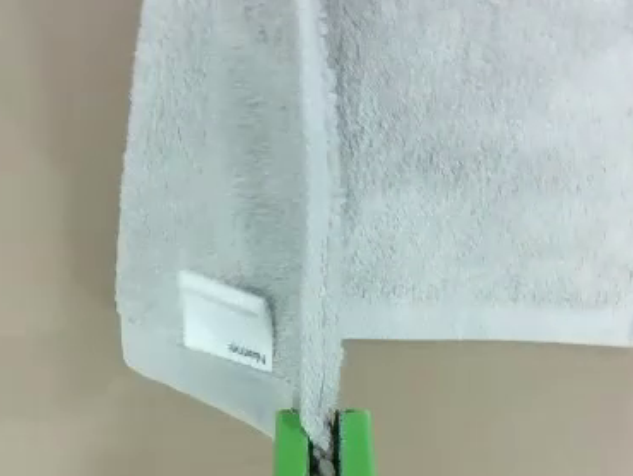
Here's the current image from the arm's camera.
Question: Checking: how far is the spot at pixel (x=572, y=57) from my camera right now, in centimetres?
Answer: About 22.4 cm

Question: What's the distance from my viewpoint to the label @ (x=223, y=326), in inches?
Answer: About 7.7 in

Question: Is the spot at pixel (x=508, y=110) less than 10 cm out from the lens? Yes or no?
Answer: No

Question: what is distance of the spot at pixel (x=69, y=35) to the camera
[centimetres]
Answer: About 19.5 cm

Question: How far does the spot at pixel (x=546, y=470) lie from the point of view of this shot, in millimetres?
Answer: About 287 mm

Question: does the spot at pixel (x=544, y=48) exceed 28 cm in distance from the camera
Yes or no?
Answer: No

